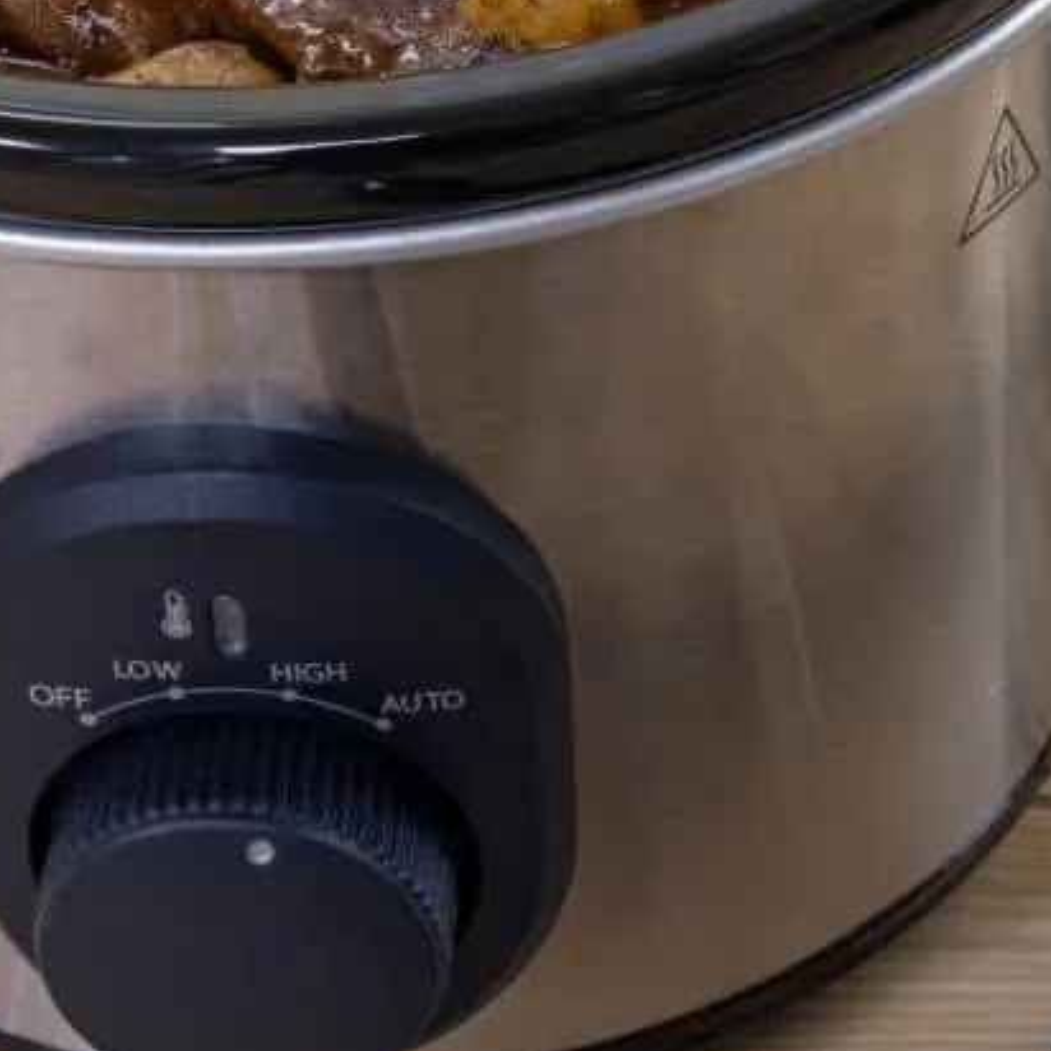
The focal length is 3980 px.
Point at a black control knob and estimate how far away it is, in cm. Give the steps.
Location: (248, 909)
Opposite edges: (39, 878), (452, 940)
Apparent size = √((452 − 39)² + (940 − 878)²) = 418 px
Physical size ≈ 4.9 cm
Depth = focal length × physical size / apparent size = 3980 × 4.9 / 418 = 46.7 cm
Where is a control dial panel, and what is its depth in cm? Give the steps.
Location: (253, 748)
Opposite edges: (105, 437), (401, 1049)
Apparent size = √((401 − 105)² + (1049 − 437)²) = 680 px
Physical size ≈ 7.9 cm
Depth = focal length × physical size / apparent size = 3980 × 7.9 / 680 = 46.2 cm
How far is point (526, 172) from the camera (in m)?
0.439
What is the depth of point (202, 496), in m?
0.454
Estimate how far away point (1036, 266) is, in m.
0.506
